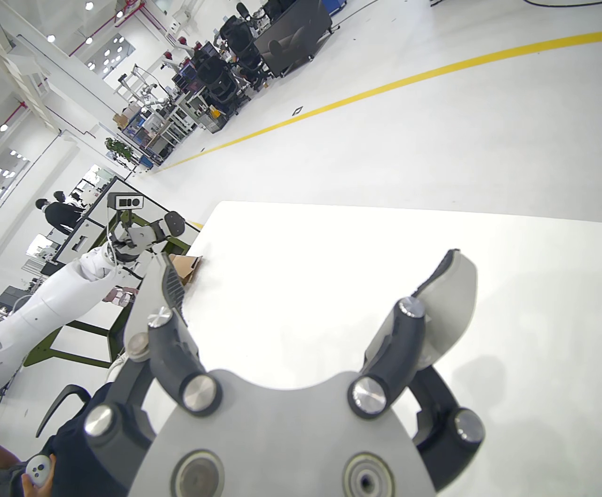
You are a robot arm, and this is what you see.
Q: So how far away from us is the point at x=499, y=267 in this picture? Use centimeters.
A: approximately 21.8 centimetres
Q: Let me check the distance from the point at x=95, y=46 to the carton located at x=185, y=269. Use centimeters.
A: approximately 693.7 centimetres
Q: How much more remote from the camera is the carton located at x=185, y=269 than the point at x=426, y=263? Use centimeters.
A: approximately 34.9 centimetres
Q: Which has the larger distance to the camera, the point at x=345, y=187 or the point at x=255, y=30?
A: the point at x=255, y=30
Q: Which lies at a shorter distance from the camera: the point at x=529, y=252 or the point at x=95, y=46?
A: the point at x=529, y=252
Q: What is the depth value of the point at x=69, y=56? Use centimeters.
A: approximately 380.4 centimetres
